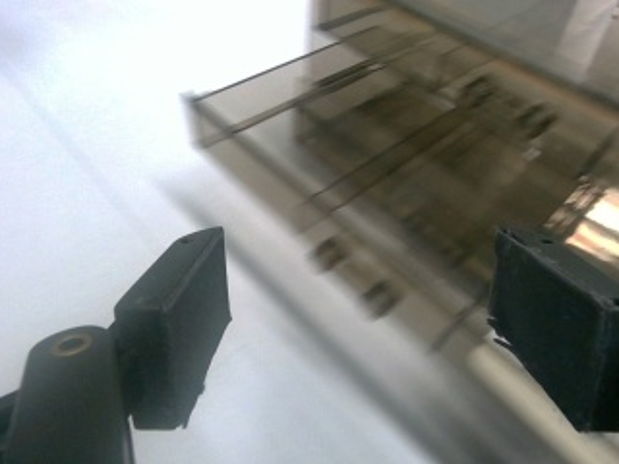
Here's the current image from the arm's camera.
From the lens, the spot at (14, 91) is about 302 mm away.
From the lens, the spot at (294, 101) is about 237 mm away.
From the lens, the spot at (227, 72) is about 324 mm away.
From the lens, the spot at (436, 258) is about 213 mm away.
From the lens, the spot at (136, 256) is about 218 mm away.
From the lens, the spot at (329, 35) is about 217 mm away.
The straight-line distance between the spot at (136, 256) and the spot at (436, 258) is 153 mm.
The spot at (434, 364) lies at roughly 187 mm from the camera.
